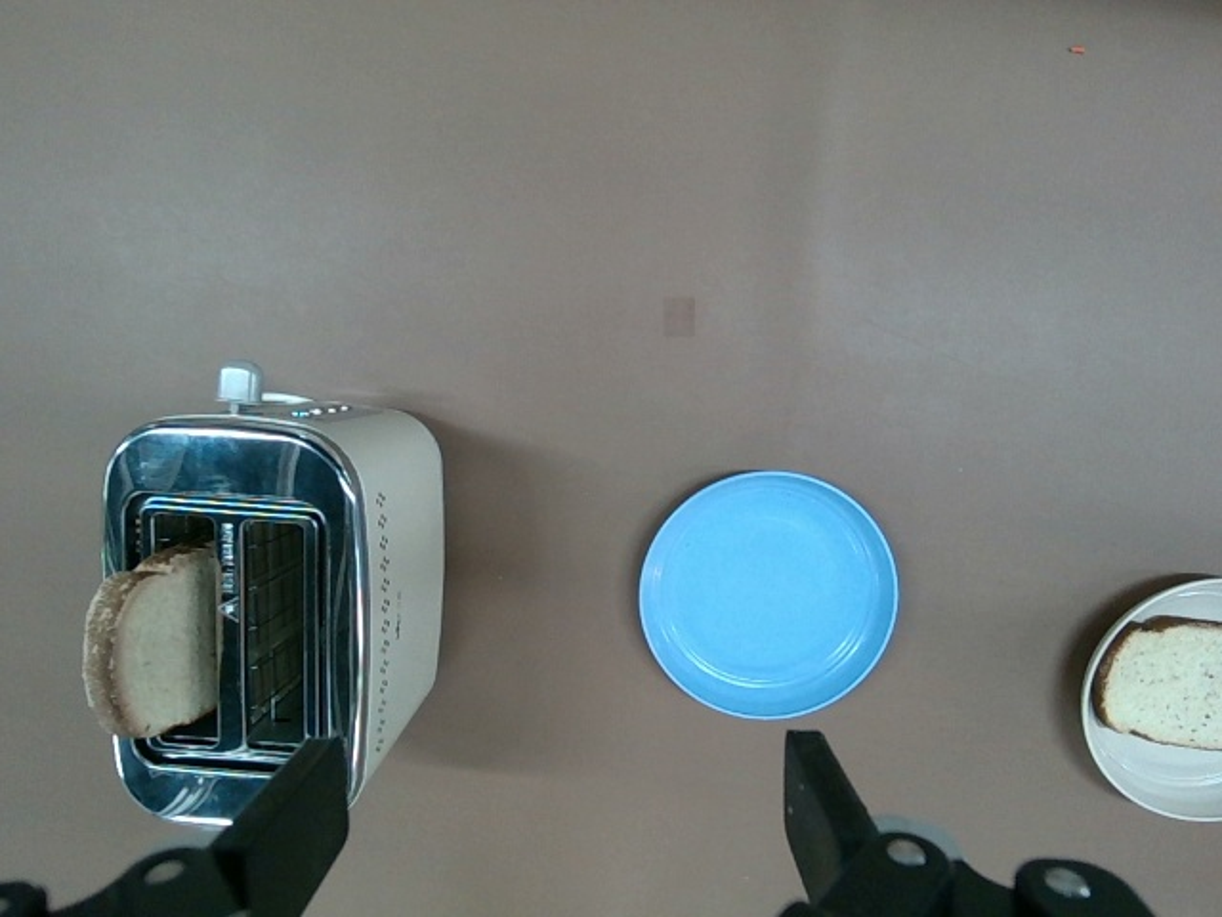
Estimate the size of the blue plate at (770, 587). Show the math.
True span ≈ 19.8 cm
Edge pixels: (640, 595), (896, 595)
Span in the image = 896 − 640 = 256 px
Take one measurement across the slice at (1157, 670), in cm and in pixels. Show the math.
True span ≈ 10.1 cm
Edge pixels: (1157, 618), (1157, 742)
Span in the image = 742 − 618 = 124 px
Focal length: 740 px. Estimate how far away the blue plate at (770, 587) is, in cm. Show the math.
Distance from the camera = focal length × true span ÷ span in the image = 740 × 19.8 ÷ 256 = 57.2 cm
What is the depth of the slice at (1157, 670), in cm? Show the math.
Distance from the camera = focal length × true span ÷ span in the image = 740 × 10.1 ÷ 124 = 60.3 cm
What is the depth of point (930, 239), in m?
0.552
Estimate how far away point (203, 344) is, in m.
0.587
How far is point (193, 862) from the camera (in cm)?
10.5
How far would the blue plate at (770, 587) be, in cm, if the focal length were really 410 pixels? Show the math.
Distance from the camera = focal length × true span ÷ span in the image = 410 × 19.8 ÷ 256 = 31.7 cm
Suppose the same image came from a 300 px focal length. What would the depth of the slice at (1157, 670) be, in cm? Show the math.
Distance from the camera = focal length × true span ÷ span in the image = 300 × 10.1 ÷ 124 = 24.4 cm
